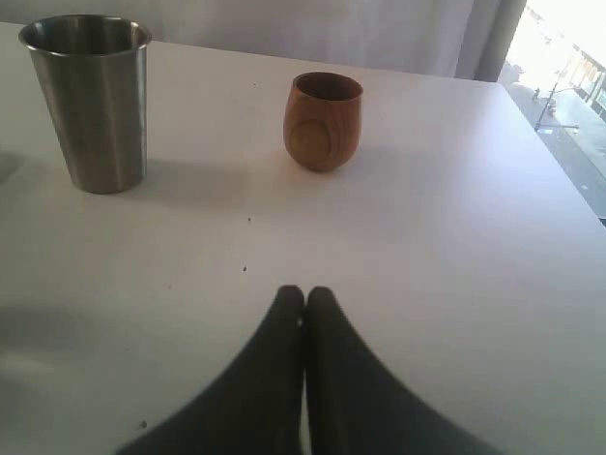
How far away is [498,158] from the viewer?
536mm

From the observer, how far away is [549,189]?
0.493 meters

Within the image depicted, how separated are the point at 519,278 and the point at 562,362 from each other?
7.7cm

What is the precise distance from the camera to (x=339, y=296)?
0.338 m

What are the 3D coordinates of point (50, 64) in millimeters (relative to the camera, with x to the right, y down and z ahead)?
(-164, -106, 308)

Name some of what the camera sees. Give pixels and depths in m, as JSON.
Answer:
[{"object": "steel tumbler", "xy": [90, 104], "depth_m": 0.332}, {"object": "wooden cup", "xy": [323, 121], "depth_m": 0.413}]

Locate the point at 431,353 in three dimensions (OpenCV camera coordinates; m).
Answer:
(0.082, 0.080, 0.308)

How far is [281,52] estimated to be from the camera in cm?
74.4

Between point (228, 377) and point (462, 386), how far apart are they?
9.84 inches

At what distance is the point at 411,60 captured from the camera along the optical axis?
2.451 feet

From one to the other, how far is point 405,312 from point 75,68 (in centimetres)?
27.4

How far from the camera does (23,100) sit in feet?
1.688

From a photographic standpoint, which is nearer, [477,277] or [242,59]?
[477,277]

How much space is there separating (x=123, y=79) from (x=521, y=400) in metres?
0.329

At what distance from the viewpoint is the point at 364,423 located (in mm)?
65

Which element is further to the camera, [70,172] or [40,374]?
[70,172]

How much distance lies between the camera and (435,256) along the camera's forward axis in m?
0.385
